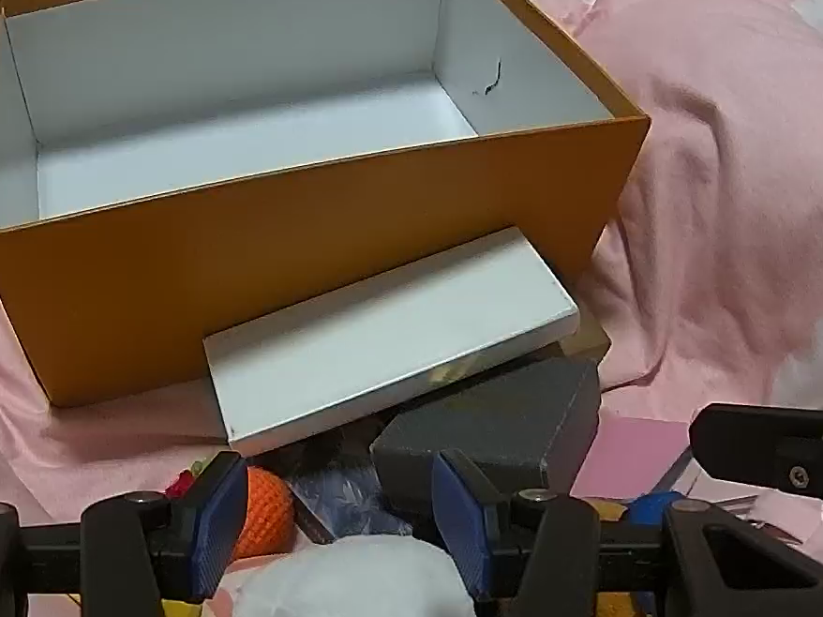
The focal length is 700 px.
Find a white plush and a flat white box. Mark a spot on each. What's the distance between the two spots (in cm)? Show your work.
White plush: pixel (357, 601), depth ≈ 20.0 cm
Flat white box: pixel (385, 339), depth ≈ 29.0 cm
Gap in the image plane ≈ 7.7 cm
Depth gap = 29.0 - 20.0 = 9.0 cm
Straight-line distance = √(gap in the image plane² + depth gap²) = √(7.7² + 9.0²) = 11.8 cm
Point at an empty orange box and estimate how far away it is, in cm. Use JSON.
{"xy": [299, 256], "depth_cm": 29.2}
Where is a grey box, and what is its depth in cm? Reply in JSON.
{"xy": [486, 424], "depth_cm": 26.1}
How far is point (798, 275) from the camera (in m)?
0.289
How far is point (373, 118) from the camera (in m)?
0.467
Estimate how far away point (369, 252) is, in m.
0.305
